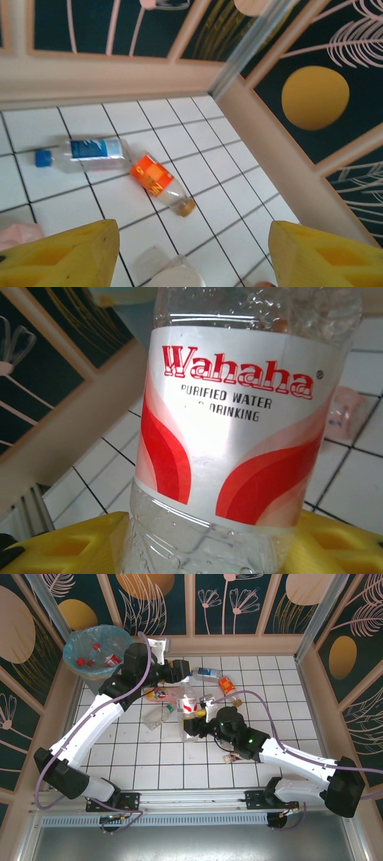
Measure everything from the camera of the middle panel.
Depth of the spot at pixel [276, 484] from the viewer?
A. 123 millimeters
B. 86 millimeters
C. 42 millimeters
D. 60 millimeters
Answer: D
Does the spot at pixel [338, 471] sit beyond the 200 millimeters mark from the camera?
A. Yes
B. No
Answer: A
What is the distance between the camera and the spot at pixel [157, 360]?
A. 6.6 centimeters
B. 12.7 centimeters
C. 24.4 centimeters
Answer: A
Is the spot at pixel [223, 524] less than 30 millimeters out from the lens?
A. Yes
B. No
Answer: B
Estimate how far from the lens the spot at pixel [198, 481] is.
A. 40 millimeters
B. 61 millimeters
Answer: B
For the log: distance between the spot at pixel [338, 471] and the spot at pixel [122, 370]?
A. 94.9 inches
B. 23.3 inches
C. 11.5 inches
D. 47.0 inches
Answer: B
